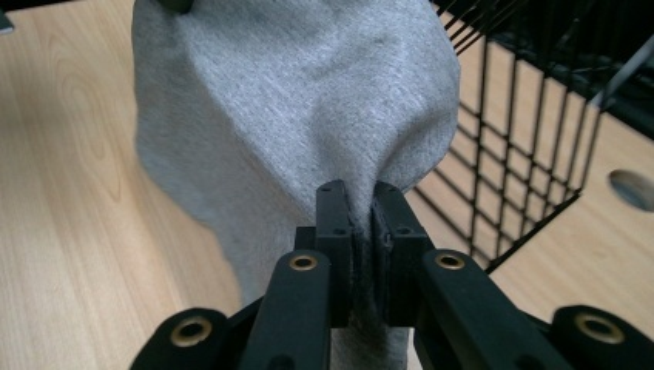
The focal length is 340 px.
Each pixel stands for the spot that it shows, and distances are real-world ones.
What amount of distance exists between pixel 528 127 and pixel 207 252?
33.5cm

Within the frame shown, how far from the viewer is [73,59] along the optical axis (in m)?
0.345

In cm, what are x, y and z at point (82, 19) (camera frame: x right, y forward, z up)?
(-28.4, 38.8, 19.3)

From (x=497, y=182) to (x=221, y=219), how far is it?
0.781 feet

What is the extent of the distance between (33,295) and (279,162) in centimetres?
20.3

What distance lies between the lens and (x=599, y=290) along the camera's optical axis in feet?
0.810

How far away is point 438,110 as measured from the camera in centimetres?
11.1

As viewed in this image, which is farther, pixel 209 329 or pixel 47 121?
pixel 47 121

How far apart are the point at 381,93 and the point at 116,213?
227mm

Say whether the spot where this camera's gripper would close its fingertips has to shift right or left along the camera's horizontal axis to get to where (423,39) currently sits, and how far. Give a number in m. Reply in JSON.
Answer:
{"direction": "right", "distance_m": 0.028}

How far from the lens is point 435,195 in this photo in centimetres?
28.5

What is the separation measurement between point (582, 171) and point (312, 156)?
0.322 m

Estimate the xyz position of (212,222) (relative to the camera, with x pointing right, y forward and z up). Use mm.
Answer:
(-80, 235, -27)

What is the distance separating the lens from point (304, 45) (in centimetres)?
15.0

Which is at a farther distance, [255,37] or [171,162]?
[171,162]

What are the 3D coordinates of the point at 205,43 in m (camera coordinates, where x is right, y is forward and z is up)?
(-0.059, 0.163, 0.069)

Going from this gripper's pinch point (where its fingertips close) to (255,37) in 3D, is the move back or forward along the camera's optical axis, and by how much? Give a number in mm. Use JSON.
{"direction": "forward", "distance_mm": 48}

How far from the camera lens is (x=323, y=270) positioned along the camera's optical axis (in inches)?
2.57

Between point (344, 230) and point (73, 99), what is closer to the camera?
point (344, 230)

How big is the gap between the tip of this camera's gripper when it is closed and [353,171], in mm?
19

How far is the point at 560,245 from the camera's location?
26.7cm

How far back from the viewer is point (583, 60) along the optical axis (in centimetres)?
161.8

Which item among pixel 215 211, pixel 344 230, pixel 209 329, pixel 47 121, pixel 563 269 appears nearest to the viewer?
pixel 209 329

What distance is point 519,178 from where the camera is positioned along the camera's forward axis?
303 mm

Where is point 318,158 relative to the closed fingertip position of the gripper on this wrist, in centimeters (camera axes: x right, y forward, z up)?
(-1.1, 0.1, 1.6)

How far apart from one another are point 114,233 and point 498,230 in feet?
0.938

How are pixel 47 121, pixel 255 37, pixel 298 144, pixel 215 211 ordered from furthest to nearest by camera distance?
pixel 47 121, pixel 215 211, pixel 255 37, pixel 298 144
